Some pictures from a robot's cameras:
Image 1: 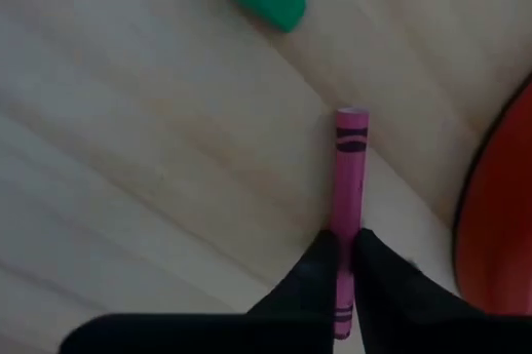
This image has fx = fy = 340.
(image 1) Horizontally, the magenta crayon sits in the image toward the right.
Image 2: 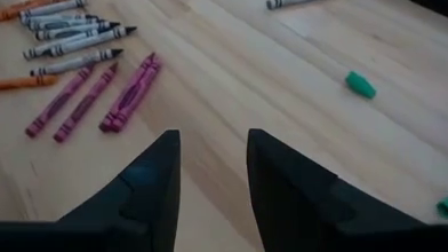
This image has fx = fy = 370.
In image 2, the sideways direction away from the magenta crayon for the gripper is right.
